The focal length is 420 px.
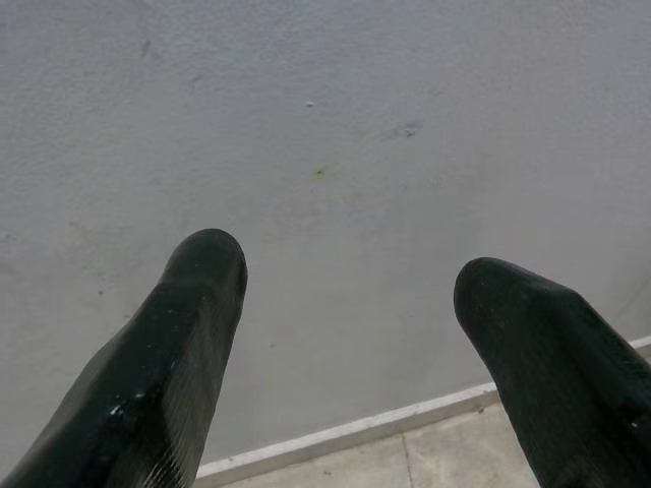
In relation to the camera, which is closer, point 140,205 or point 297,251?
point 140,205

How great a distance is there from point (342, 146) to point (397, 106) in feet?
0.173

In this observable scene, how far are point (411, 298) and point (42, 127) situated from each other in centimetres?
40.5

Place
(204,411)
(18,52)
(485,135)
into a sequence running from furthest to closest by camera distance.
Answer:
(485,135) → (18,52) → (204,411)

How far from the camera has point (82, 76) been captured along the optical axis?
24.6 cm

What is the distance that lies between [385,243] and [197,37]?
260 mm

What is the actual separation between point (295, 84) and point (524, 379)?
0.843 ft

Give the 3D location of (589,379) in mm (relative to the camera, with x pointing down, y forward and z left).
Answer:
(20, 61, -38)

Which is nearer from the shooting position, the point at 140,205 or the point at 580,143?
the point at 140,205

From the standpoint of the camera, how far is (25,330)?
376 mm

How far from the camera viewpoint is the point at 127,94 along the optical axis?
260 mm

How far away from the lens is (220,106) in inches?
11.11

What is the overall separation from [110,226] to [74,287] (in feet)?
0.254

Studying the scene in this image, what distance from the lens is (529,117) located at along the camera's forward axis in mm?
367

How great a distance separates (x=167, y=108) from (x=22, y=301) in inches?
8.73

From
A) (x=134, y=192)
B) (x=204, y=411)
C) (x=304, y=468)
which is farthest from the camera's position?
(x=304, y=468)

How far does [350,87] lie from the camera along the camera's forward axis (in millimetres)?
301

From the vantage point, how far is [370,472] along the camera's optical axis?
800mm

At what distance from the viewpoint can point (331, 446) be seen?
31.02 inches

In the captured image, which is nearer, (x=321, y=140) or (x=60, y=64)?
(x=60, y=64)

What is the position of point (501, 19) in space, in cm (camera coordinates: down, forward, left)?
(-16.2, 29.7, -12.4)

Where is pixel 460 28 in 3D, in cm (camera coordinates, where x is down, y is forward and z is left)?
(-15.3, 29.3, -9.3)

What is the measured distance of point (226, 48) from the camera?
0.258 metres
